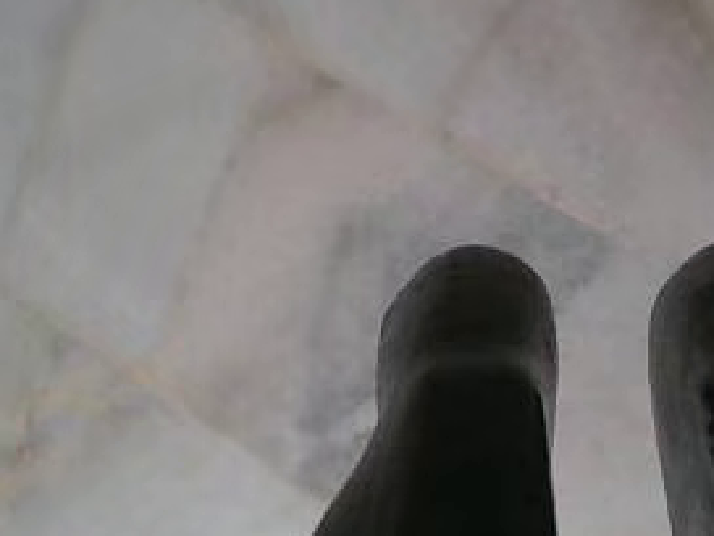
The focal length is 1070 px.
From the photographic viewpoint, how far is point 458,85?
2.126 feet

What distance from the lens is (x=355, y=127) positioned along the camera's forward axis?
673mm

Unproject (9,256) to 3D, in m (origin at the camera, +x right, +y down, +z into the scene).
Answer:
(-0.231, -0.008, 0.770)

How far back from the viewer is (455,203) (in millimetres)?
652

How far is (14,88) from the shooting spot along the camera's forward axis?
765mm

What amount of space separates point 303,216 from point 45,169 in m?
0.189

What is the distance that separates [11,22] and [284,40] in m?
0.202

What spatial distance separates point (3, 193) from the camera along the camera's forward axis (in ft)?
2.526

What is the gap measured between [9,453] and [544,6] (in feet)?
1.539

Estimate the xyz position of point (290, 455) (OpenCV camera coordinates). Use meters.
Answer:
(-0.040, 0.120, 0.699)

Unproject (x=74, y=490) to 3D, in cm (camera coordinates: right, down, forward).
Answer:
(-18.5, 14.9, 75.8)

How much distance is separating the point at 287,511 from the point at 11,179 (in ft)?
0.958

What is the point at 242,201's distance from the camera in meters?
0.703

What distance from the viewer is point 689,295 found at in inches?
3.61

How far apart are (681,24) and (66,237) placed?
0.424 meters

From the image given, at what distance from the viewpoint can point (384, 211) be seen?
0.668 metres

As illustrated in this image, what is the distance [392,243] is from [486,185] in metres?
0.070

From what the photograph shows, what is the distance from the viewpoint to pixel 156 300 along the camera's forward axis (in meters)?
0.729
